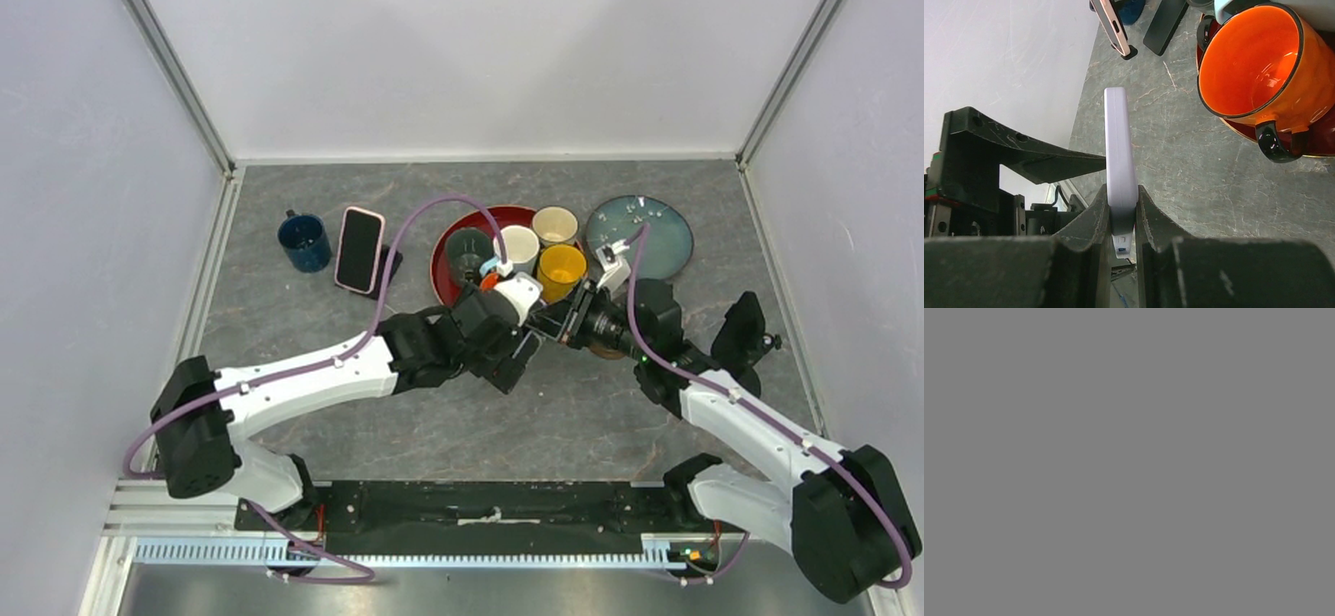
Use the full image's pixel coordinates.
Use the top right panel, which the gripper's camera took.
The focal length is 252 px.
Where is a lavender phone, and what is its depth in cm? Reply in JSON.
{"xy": [1118, 128], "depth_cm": 12.0}
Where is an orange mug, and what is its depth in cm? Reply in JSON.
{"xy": [1252, 58], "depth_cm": 23.8}
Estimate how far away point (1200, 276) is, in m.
0.031
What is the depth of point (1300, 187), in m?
0.226
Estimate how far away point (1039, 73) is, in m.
0.721
